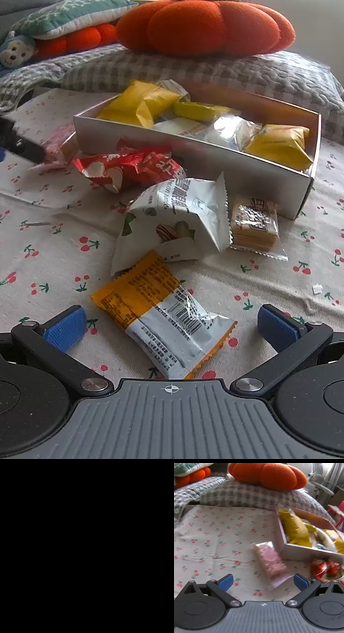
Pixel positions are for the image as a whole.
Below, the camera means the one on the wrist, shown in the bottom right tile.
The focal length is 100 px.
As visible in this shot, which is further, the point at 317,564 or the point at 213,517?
the point at 213,517

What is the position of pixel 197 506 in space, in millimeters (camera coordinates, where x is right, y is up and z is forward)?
(-227, 154, 280)

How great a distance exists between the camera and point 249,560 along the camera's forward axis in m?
0.194

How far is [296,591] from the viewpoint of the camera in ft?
0.530

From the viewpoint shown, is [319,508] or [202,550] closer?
[202,550]

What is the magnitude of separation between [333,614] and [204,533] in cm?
27.8

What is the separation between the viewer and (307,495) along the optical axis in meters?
0.439

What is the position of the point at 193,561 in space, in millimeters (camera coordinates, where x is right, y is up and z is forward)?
(-135, -26, 168)

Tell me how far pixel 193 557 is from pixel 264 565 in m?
0.150

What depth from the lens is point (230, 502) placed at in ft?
1.016

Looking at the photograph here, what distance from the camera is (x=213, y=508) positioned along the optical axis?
297 millimetres

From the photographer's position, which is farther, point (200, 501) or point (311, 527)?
point (200, 501)

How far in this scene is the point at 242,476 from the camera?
28.3 cm

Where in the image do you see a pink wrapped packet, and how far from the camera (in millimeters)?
[269,559], 171 millimeters

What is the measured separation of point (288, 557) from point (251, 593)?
0.348 ft

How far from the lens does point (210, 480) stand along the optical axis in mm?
416

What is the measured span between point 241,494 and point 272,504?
0.393 ft

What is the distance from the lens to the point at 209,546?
0.199 m
